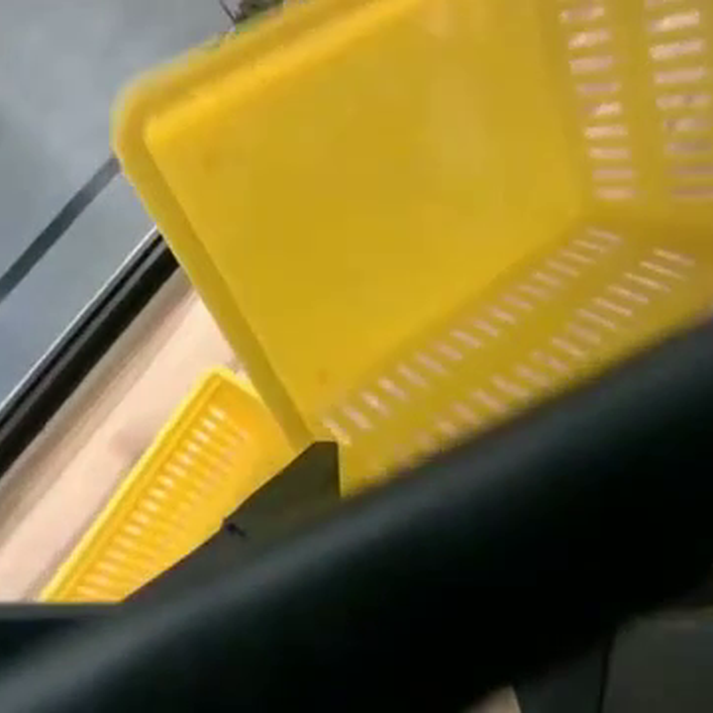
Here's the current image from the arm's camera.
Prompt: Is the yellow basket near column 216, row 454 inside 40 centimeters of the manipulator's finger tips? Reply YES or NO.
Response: YES

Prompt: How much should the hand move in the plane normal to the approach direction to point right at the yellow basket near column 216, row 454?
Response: left by 8.3 centimeters / down by 10.7 centimeters

